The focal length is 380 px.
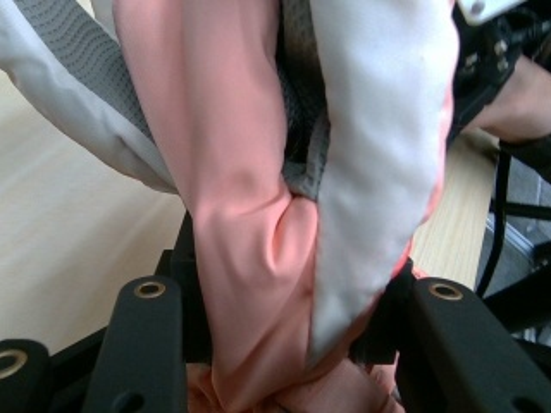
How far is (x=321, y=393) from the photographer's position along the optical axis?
0.078m

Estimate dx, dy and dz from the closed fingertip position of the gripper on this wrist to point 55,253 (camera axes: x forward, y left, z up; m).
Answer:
(0.065, 0.110, -0.016)

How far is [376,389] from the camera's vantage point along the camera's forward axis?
0.080 meters

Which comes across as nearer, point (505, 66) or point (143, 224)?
point (143, 224)

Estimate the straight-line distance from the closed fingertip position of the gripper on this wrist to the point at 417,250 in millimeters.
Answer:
216

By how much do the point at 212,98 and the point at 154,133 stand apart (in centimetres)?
1.5

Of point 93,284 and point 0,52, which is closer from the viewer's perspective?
point 0,52

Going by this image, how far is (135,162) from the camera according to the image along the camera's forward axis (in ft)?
0.263

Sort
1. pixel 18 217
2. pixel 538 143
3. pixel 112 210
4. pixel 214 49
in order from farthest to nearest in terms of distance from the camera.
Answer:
1. pixel 538 143
2. pixel 112 210
3. pixel 18 217
4. pixel 214 49

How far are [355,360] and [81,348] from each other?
56 mm

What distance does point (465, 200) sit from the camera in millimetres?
353

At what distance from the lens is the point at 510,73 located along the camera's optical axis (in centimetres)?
27.8

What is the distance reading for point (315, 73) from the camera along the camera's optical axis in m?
0.069

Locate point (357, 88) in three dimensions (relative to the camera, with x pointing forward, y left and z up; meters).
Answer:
(0.059, -0.012, 0.018)

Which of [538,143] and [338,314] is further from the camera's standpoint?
[538,143]

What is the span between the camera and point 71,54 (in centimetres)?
7.1

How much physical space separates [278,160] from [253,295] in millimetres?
26

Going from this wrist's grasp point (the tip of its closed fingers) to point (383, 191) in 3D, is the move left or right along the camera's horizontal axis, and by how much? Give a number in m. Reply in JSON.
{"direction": "right", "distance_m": 0.019}

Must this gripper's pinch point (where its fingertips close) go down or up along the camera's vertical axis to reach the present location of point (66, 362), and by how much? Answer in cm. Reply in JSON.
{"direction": "down", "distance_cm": 2.0}

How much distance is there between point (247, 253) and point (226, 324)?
0.053ft

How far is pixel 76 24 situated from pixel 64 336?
0.490 feet

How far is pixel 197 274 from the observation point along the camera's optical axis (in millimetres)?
77

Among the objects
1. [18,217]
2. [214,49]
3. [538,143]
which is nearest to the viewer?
[214,49]

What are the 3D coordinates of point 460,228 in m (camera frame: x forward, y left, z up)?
(0.334, -0.157, -0.019)

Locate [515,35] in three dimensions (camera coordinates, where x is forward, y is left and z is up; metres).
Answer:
(0.250, -0.151, 0.108)

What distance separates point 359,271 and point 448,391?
0.076ft

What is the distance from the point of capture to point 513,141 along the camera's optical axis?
0.347m
